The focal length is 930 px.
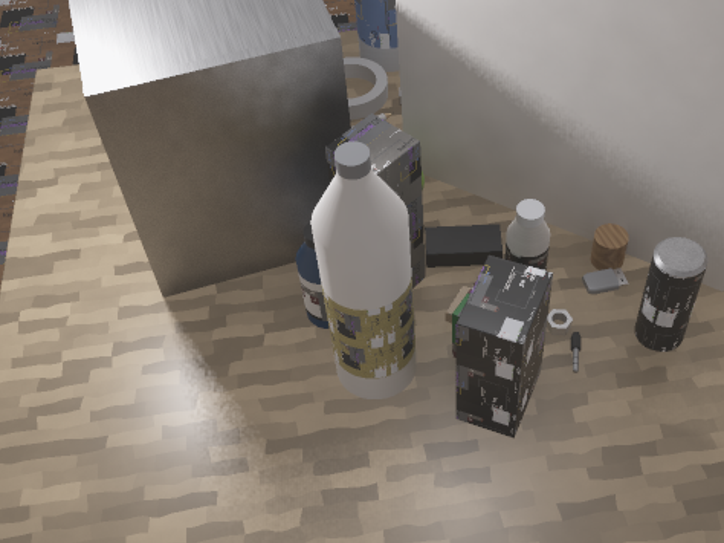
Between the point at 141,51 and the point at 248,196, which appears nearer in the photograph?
the point at 141,51

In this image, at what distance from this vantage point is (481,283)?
870 mm

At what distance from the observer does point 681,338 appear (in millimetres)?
991

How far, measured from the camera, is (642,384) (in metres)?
0.976

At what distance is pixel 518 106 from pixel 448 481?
0.416 m

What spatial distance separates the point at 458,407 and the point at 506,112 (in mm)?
340

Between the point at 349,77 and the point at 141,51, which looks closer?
the point at 141,51

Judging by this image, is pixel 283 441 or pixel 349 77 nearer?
pixel 283 441

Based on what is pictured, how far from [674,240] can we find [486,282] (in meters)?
0.209

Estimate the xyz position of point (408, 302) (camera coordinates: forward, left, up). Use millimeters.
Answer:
(904, -45, -30)

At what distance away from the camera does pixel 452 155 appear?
1.150m

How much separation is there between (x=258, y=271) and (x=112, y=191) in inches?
9.90

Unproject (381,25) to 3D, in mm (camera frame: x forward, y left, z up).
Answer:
(1290, -27, 337)

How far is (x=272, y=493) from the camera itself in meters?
0.929

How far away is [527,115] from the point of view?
1035 mm

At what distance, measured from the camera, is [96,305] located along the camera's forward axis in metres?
1.107

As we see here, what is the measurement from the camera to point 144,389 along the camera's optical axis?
3.359 ft

